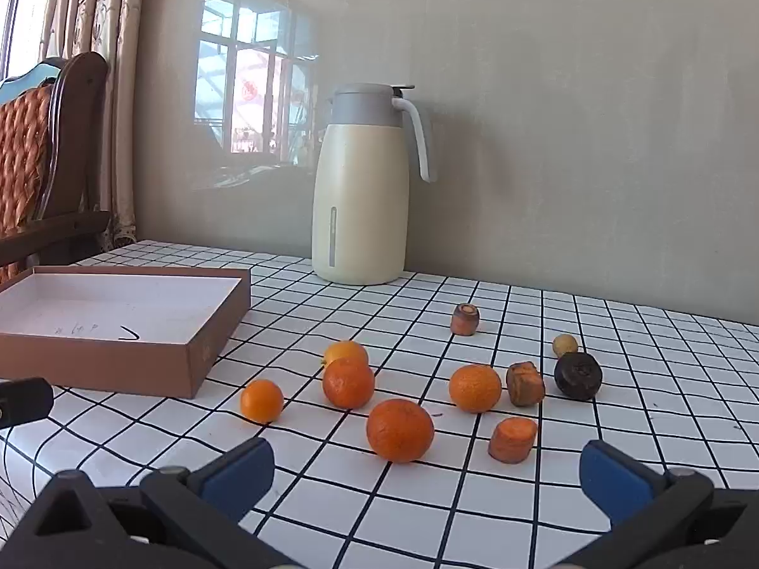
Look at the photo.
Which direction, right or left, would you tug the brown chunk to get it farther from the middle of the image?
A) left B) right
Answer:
B)
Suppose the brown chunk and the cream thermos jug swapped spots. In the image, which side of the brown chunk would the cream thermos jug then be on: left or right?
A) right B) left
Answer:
A)
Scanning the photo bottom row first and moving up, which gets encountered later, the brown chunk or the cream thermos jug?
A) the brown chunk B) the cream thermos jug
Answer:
B)
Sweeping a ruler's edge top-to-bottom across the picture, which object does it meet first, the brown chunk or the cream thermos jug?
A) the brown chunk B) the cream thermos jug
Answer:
B)
